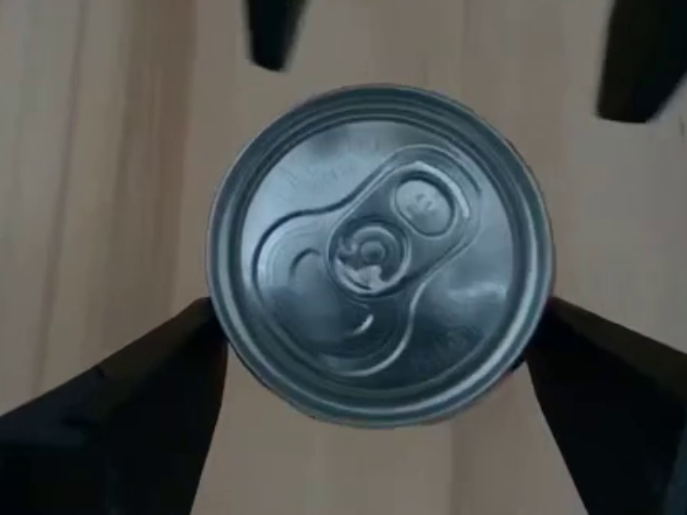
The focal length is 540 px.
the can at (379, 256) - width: 57 millimeters
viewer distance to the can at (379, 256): 88 millimeters
